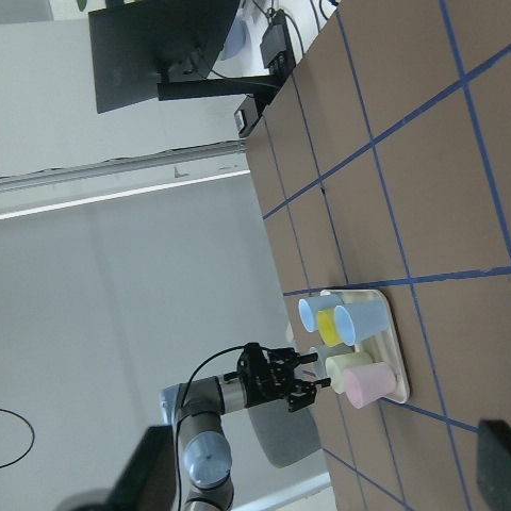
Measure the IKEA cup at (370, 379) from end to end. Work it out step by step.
Actual size ≈ 9.6 cm
Edges: (346, 391), (391, 369)
Size in pixels = √((391 − 346)² + (391 − 369)²) = 50 px
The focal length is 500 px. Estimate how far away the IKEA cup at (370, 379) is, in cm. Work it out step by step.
Distance = focal length × actual size ÷ size in pixels = 500 × 9.6 ÷ 50 = 96.0 cm
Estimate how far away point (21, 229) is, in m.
2.43
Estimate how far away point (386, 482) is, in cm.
110.4
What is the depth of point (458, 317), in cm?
72.8
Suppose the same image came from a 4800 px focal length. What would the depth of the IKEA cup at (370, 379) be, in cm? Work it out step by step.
Distance = focal length × actual size ÷ size in pixels = 4800 × 9.6 ÷ 50 = 921.6 cm
